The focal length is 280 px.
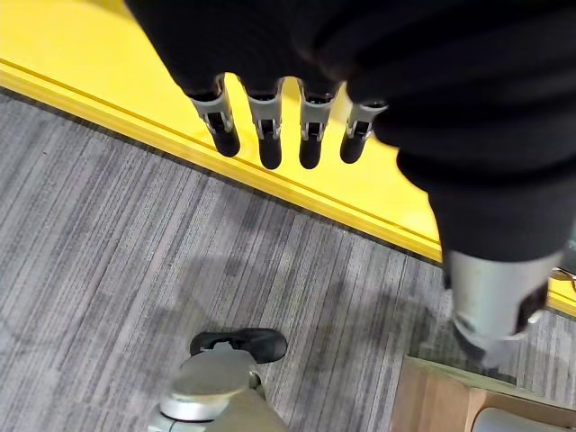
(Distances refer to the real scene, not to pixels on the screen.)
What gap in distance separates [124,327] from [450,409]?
2.204ft

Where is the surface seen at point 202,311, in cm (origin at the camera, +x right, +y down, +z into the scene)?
(-18.7, 16.3, 57.5)

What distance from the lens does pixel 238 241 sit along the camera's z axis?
614 millimetres

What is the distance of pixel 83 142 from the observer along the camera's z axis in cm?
57.6

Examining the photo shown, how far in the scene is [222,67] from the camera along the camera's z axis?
0.264 feet

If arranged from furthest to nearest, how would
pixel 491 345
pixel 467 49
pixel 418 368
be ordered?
pixel 418 368 > pixel 491 345 > pixel 467 49

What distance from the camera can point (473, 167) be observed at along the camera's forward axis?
0.185ft

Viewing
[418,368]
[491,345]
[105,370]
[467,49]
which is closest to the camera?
[467,49]

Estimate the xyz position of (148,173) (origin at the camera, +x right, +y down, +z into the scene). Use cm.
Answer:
(-30.7, -12.5, 59.7)

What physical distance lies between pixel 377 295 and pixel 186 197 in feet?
1.595

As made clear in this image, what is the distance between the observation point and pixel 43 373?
50.8cm

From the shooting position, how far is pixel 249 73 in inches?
3.19

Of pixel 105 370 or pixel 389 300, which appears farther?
pixel 389 300

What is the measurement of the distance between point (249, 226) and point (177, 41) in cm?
55.6

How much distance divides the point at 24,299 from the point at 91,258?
5.09 inches

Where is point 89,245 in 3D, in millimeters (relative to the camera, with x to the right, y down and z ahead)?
(-399, 26, 551)

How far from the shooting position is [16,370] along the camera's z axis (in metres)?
0.498

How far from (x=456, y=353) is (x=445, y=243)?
0.759 metres

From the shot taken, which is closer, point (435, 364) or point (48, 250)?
point (48, 250)

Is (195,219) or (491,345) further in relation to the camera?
(195,219)

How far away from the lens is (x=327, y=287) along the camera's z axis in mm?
639

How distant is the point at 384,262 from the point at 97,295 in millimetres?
614

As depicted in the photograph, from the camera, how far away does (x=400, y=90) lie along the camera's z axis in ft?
0.179
